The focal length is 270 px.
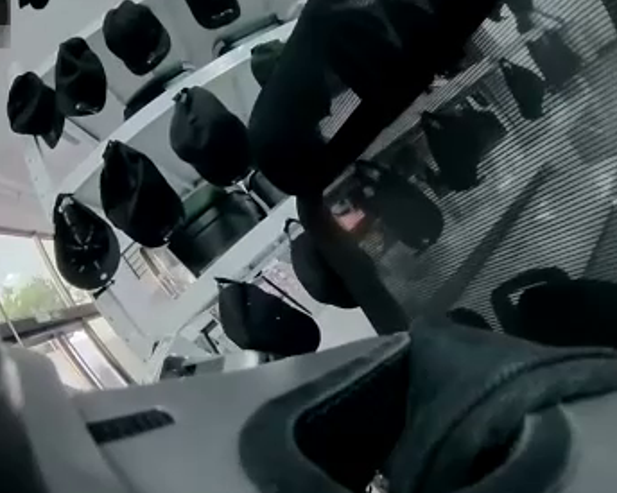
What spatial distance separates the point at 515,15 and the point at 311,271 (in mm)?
526

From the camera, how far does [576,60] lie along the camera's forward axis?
0.098 m

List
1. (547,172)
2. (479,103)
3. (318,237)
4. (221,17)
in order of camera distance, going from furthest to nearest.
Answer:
(221,17), (318,237), (479,103), (547,172)

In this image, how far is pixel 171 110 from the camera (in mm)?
668

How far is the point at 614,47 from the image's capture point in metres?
0.071

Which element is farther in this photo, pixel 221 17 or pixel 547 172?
pixel 221 17

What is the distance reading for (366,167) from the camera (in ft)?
1.085

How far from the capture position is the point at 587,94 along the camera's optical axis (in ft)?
0.335

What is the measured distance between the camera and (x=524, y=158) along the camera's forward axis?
16.6 cm

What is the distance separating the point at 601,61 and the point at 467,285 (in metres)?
0.254

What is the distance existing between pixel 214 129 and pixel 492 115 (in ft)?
1.818

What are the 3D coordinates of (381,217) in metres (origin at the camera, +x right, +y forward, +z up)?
(0.091, 0.342, 0.036)

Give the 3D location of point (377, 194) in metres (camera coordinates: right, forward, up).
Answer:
(0.084, 0.332, 0.065)

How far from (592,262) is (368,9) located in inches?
11.91

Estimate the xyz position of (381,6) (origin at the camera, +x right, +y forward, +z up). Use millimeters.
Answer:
(44, 174, 204)

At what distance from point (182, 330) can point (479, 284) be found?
638 millimetres

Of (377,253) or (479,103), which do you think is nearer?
(479,103)

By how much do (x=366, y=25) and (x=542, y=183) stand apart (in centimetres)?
21.7

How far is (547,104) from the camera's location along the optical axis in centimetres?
13.1

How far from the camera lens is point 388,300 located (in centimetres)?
38.9

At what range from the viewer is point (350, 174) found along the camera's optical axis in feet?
1.178

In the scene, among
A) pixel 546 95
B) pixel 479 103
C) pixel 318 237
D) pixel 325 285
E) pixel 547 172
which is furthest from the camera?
pixel 325 285

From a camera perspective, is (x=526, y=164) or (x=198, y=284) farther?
(x=198, y=284)
